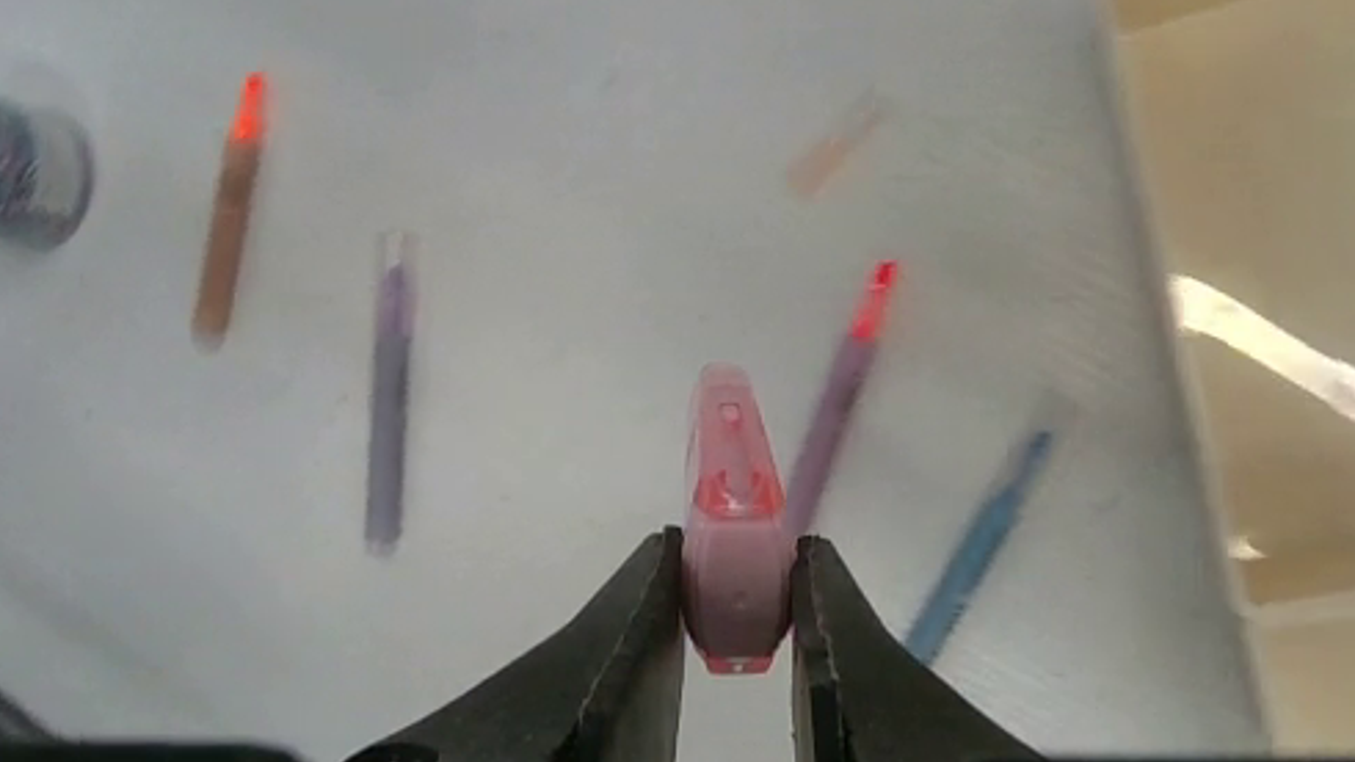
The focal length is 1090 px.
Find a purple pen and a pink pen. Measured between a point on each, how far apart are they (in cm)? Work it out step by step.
Purple pen: pixel (390, 368), depth ≈ 39.9 cm
Pink pen: pixel (735, 548), depth ≈ 13.3 cm
Difference across the image ≈ 14.6 cm
Depth difference = 39.9 - 13.3 = 26.6 cm
Straight-line distance = √(difference across the image² + depth difference²) = √(14.6² + 26.6²) = 30.3 cm
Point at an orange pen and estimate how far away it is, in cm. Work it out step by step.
Pixel: (230, 211)
Edge pixels: (207, 346), (256, 72)
Size in the image = √((256 - 207)² + (346 - 72)²) = 278 px
Actual size ≈ 10.9 cm
Distance from the camera = focal length × actual size / size in the image = 1090 × 10.9 / 278 = 42.7 cm
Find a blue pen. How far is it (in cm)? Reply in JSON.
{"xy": [997, 514], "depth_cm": 33.3}
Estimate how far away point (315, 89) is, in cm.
41.0
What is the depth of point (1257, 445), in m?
0.312
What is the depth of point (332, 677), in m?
0.417
